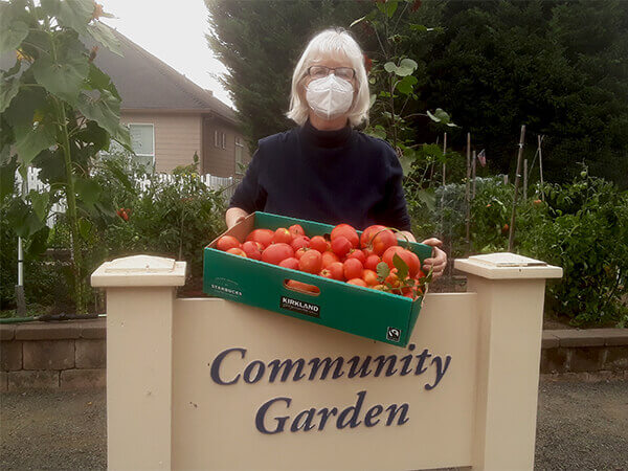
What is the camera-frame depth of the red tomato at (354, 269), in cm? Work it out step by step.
Edges: (351, 257), (351, 279)
Real size parallel to the image plane ~ 6.1 cm
Size in pixels = 279 - 257 = 22 px
Focal length ~ 540 px
Distance from the camera = focal length * real size / size in pixels = 540 * 6.1 / 22 = 149.7 cm
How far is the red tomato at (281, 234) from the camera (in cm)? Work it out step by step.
Edges: (273, 237), (292, 237)
Real size parallel to the image plane ~ 5.9 cm
Size in pixels = 292 - 273 = 19 px
Distance from the camera = focal length * real size / size in pixels = 540 * 5.9 / 19 = 167.7 cm
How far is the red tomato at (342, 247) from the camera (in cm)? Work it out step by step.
Edges: (332, 239), (348, 254)
Real size parallel to the image plane ~ 6.2 cm
Size in pixels = sqrt((348 - 332)**2 + (254 - 239)**2) = 22 px
Distance from the camera = focal length * real size / size in pixels = 540 * 6.2 / 22 = 152.2 cm
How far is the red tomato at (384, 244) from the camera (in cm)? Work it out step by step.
Edges: (372, 251), (395, 234)
Real size parallel to the image plane ~ 8.2 cm
Size in pixels = sqrt((395 - 372)**2 + (251 - 234)**2) = 29 px
Distance from the camera = focal length * real size / size in pixels = 540 * 8.2 / 29 = 152.7 cm
